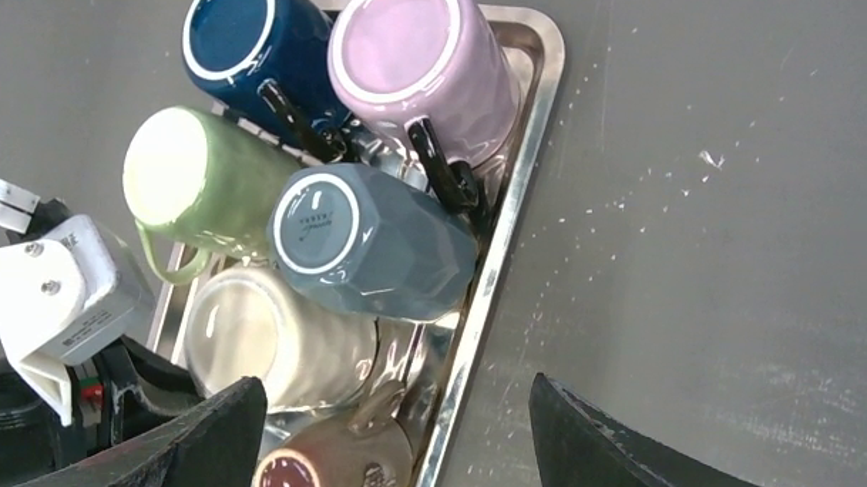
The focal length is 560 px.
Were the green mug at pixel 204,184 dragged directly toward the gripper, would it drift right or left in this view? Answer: right
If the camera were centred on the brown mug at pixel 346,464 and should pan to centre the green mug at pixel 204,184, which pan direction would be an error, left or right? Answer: right
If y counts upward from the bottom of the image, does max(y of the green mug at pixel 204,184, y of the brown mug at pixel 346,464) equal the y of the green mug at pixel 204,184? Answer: yes
